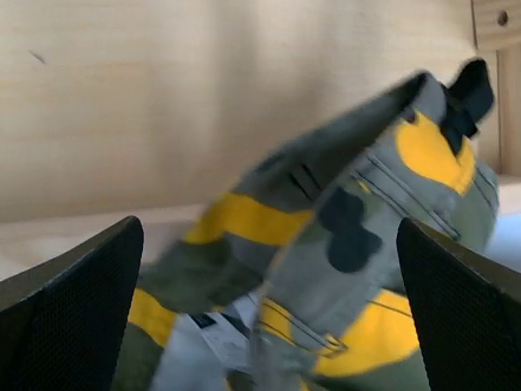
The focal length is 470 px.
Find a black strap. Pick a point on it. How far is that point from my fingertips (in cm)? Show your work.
Where the fingertips would meet: at (268, 231), depth ≈ 14.9 cm
Black strap: at (470, 98), depth ≈ 17.5 cm
Ahead = object depth - fingertip depth = 17.5 - 14.9 = 2.6 cm
Right of the fingertips ≈ 7.6 cm
Down from the fingertips ≈ -4.7 cm
Distance = sqrt(ahead^2 + right^2 + down^2) = sqrt(2.6^2 + 7.6^2 + (-4.7)^2) = 9.3 cm
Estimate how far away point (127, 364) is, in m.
0.22
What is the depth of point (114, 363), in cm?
12.0
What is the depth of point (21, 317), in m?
0.08
